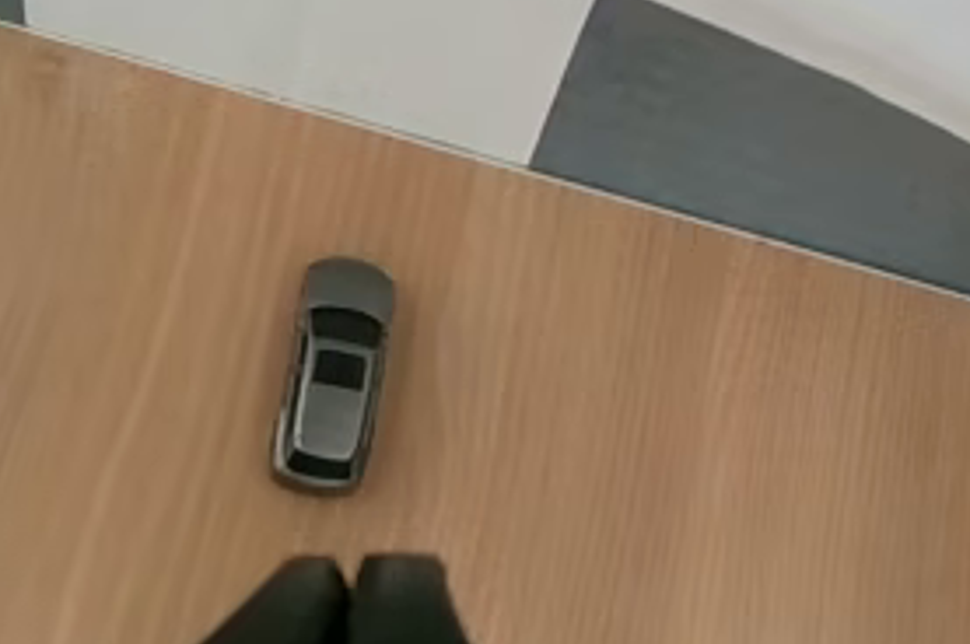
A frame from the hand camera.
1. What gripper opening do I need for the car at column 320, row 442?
2.4 centimeters
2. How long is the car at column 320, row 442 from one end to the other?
6.6 centimeters
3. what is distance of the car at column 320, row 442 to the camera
36.0 centimeters
